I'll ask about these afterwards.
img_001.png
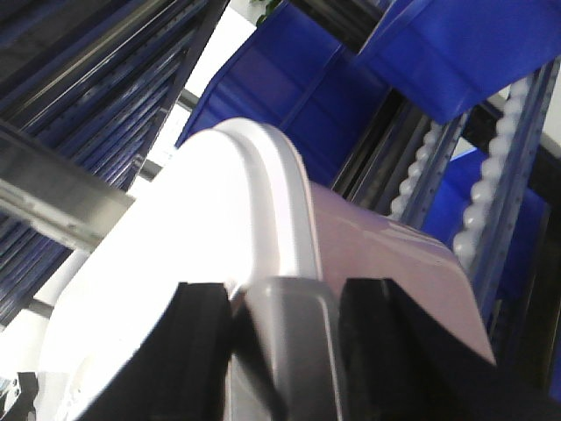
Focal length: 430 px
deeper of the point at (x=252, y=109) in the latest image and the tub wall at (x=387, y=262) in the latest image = point at (x=252, y=109) in the latest image
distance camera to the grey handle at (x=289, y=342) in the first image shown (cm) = 9.9
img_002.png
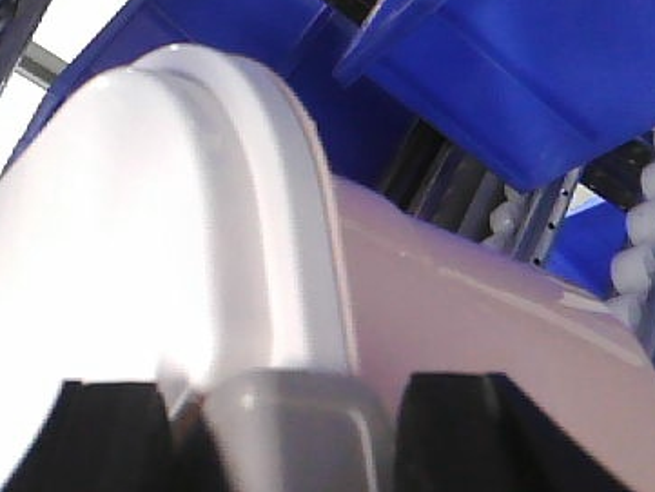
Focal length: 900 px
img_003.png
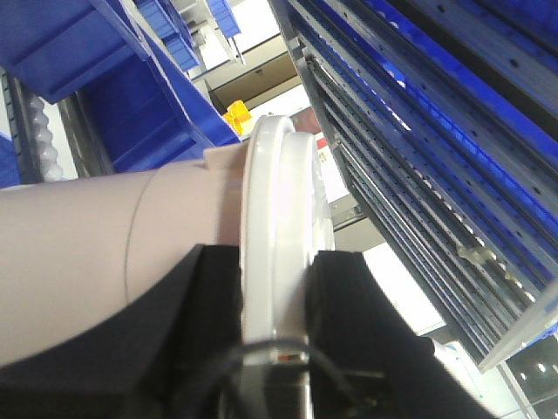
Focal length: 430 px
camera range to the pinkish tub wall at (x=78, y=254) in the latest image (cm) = 12.4
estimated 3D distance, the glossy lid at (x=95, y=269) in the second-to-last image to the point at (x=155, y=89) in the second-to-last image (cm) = 3.2
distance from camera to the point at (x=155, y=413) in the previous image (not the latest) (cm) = 10.1
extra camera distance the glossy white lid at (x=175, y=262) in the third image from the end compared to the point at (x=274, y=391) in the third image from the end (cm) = 8.1
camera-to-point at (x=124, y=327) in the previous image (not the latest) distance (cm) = 13.6
